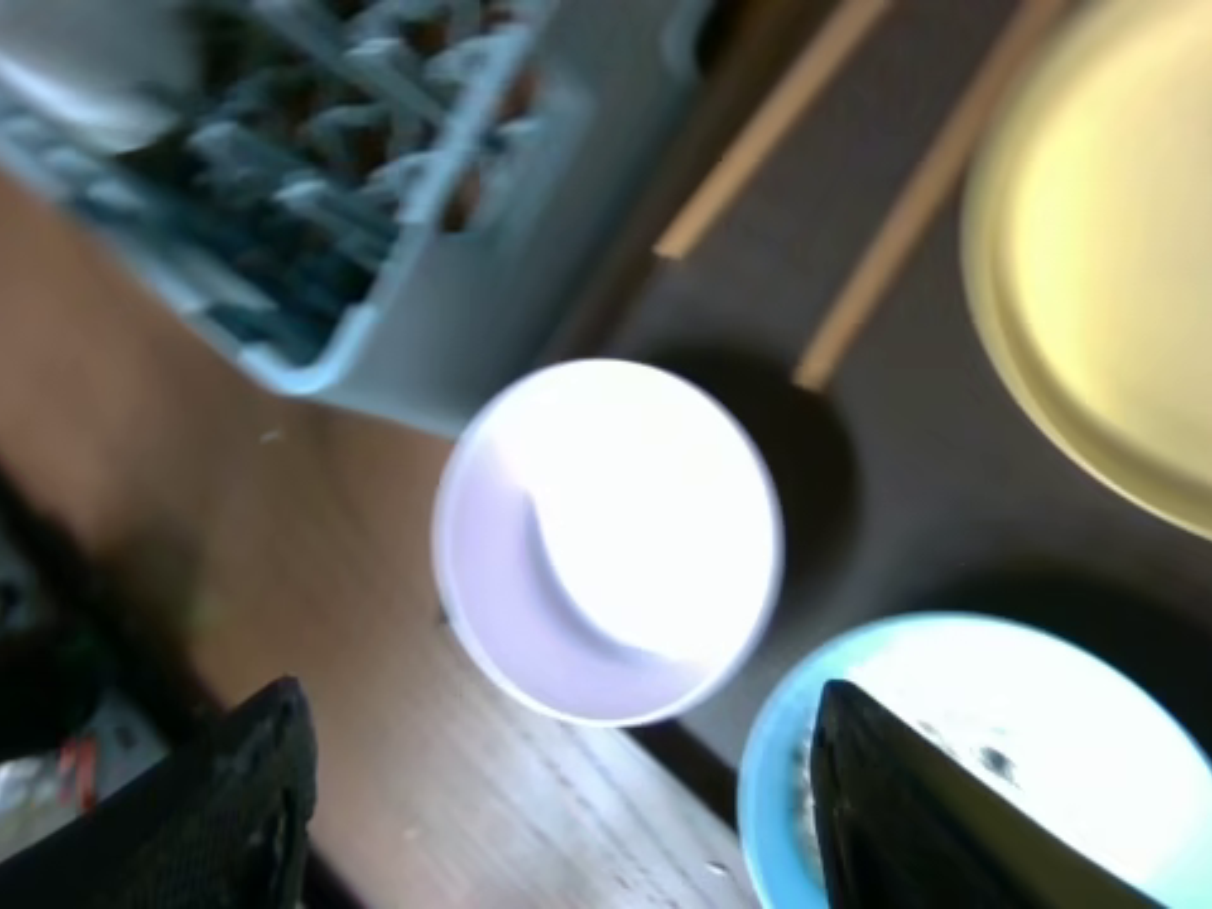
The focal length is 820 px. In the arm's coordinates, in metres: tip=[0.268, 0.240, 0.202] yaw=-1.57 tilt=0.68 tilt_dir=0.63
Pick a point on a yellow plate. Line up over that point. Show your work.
Yellow plate: pixel (1170, 205)
Going straight down, the gripper lands at: (819, 612)
Offset right in the image ≈ 0.106 m
Offset up in the image ≈ 0.125 m
Image right, in the arm's axes = (cos(yaw), sin(yaw)) = (cos(-1.57), sin(-1.57)) = (0.001, -1.000)
Image up, in the arm's axes = (-sin(yaw), cos(yaw)) = (1.000, 0.001)
Move = offset right × image right + offset up × image up = 0.106 × (0.001, -1.000) + 0.125 × (1.000, 0.001) = (0.125, -0.106) m
Target = tip + move = (0.268, 0.240) + (0.125, -0.106) = (0.393, 0.134) m
Distance to move = √(0.125² + (-0.106)²) = 0.164 m
Lined up to begin with (within 0.02 m)? 0.164 ≥ 0.02, so no
